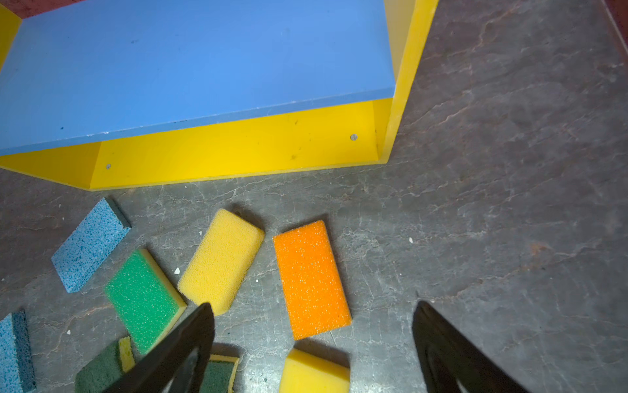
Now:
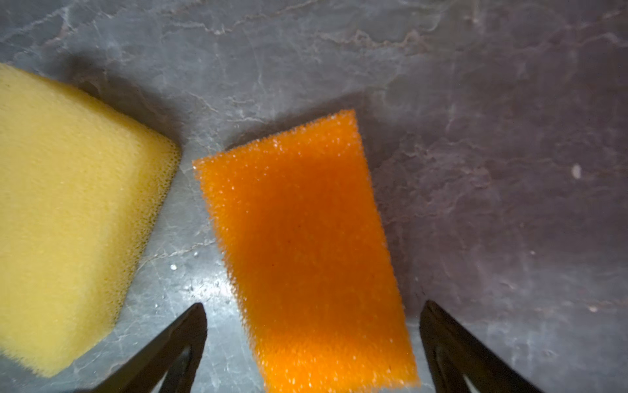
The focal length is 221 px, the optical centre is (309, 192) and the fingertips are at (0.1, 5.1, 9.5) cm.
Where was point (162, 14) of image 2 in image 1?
[264, 190]
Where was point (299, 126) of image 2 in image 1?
[305, 225]
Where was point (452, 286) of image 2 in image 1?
[369, 289]
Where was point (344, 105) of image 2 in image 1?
[321, 217]
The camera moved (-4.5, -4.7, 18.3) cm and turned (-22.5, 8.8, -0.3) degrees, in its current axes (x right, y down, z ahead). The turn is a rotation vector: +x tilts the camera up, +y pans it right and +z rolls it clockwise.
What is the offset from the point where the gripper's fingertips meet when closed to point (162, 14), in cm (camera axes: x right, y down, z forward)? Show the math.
Match in image 1: (264, 190)
Lens distortion: small, but non-square pixels can throw off triangulation
Estimated depth ≈ 10.5 cm
Right of the camera ≈ -7.1 cm
Down from the camera ≈ -7.9 cm
Offset = (right, down, depth) - fingertips = (-7.1, -7.9, 10.5) - (0.1, 5.1, 9.5) = (-7.2, -13.0, 1.0) cm
Between the fingers? no
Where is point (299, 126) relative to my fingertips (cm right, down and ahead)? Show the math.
Match in image 1: (305, 225)
Lens distortion: small, but non-square pixels can throw off triangulation
Estimated depth ≈ 10.8 cm
Right of the camera ≈ -0.5 cm
Down from the camera ≈ -3.0 cm
Offset = (right, down, depth) - fingertips = (-0.5, -3.0, 10.8) - (0.1, 5.1, 9.5) = (-0.6, -8.1, 1.3) cm
Between the fingers? no
